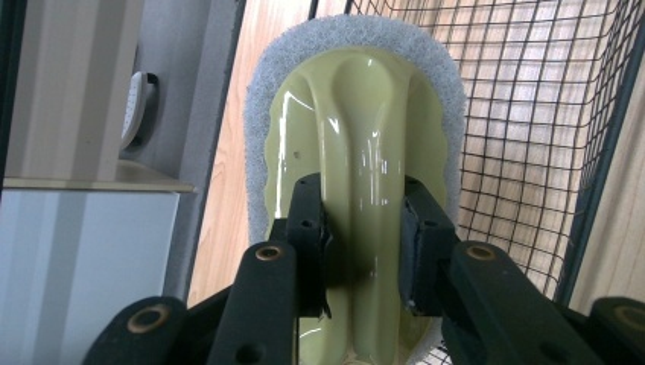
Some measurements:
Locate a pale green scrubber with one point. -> x=358, y=152
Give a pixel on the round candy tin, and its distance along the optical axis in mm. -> Not in this picture.
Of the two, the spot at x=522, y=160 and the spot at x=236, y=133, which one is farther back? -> The spot at x=236, y=133.
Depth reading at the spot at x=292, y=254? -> 70 mm.
